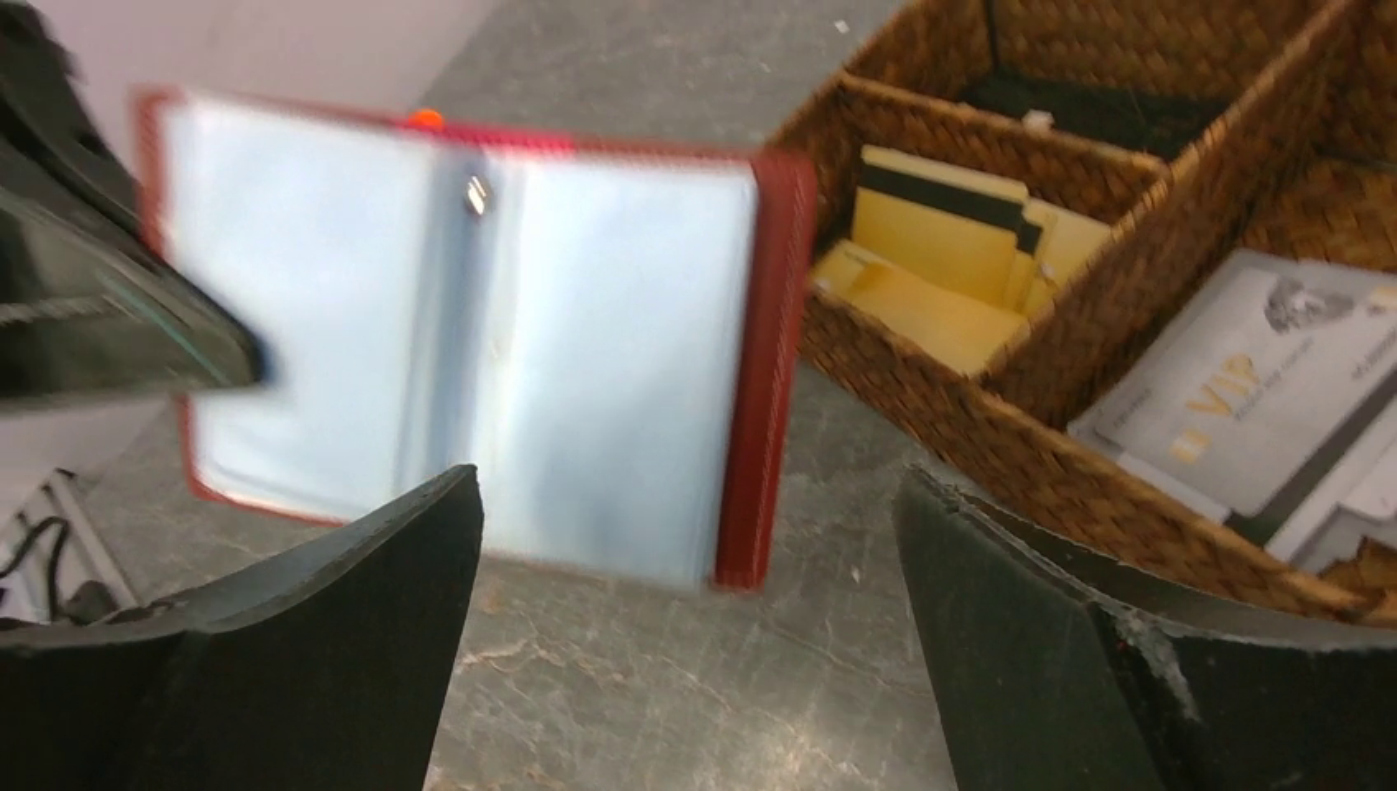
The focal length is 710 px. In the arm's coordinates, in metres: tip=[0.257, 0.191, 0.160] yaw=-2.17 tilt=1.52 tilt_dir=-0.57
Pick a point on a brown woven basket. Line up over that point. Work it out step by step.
Brown woven basket: pixel (1264, 190)
Going straight down, the gripper lands at: (732, 523)
Offset right in the image ≈ 0.177 m
Offset up in the image ≈ 0.143 m
Image right, in the arm's axes = (cos(yaw), sin(yaw)) = (cos(-2.17), sin(-2.17)) = (-0.564, -0.826)
Image up, in the arm's axes = (-sin(yaw), cos(yaw)) = (0.826, -0.564)
Move = offset right × image right + offset up × image up = 0.177 × (-0.564, -0.826) + 0.143 × (0.826, -0.564) = (0.018, -0.227) m
Goal = tip + move = (0.257, 0.191) + (0.018, -0.227) = (0.275, -0.036) m
Distance to move = √(0.018² + (-0.227)²) = 0.228 m
Lined up already (within 0.02 m)? 0.228 ≥ 0.02, so no
